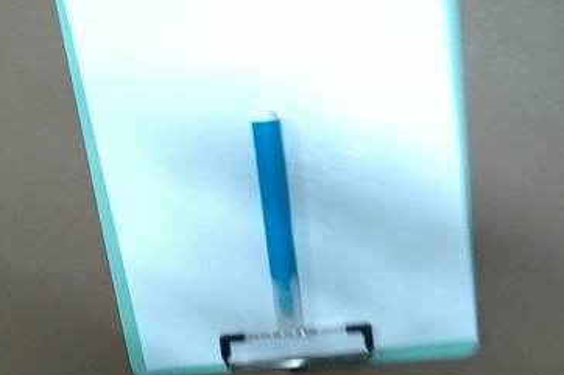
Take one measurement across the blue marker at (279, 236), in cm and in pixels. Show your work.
True size ≈ 12.8 cm
Endpoints: (265, 121), (291, 329)
Size in pixels = √((291 − 265)² + (329 − 121)²) = 210 px
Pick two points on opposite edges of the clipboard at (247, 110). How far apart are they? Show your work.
True size ≈ 22.2 cm
Endpoints: (82, 120), (463, 97)
Size in pixels = √((463 − 82)² + (120 − 97)²) = 382 px
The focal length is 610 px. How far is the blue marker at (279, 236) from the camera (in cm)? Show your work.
Depth = focal length × true size ÷ size in pixels = 610 × 12.8 ÷ 210 = 37.2 cm
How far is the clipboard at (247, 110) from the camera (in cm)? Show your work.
Depth = focal length × true size ÷ size in pixels = 610 × 22.2 ÷ 382 = 35.5 cm
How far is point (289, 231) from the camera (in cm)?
35.7
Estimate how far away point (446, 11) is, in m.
0.322
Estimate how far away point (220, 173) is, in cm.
35.9
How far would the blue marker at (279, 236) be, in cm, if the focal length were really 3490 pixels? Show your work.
Depth = focal length × true size ÷ size in pixels = 3490 × 12.8 ÷ 210 = 212.7 cm
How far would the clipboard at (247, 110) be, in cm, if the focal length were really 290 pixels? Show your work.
Depth = focal length × true size ÷ size in pixels = 290 × 22.2 ÷ 382 = 16.9 cm
